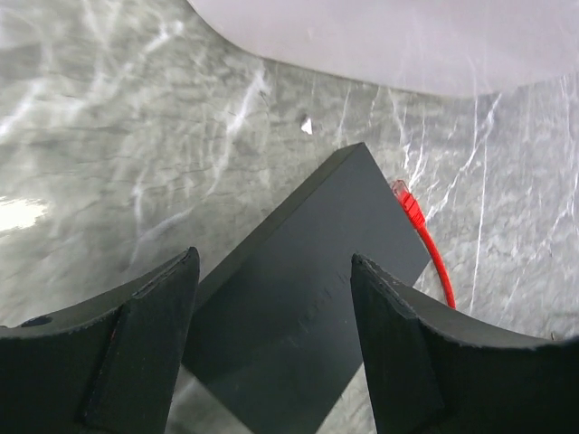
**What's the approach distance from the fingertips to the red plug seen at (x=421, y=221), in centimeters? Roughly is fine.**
9 cm

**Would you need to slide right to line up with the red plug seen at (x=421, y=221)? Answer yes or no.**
yes

